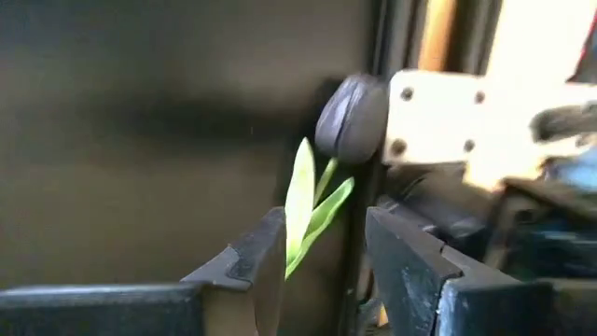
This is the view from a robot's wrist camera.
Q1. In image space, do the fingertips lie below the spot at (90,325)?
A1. No.

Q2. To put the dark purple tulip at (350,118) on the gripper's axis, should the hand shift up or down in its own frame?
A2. Move up.

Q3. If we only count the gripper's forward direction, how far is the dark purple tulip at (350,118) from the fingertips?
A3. It's 6.1 centimetres.

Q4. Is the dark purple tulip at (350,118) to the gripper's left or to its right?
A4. Going by the photo, right.

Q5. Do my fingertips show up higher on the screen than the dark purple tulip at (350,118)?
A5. No.

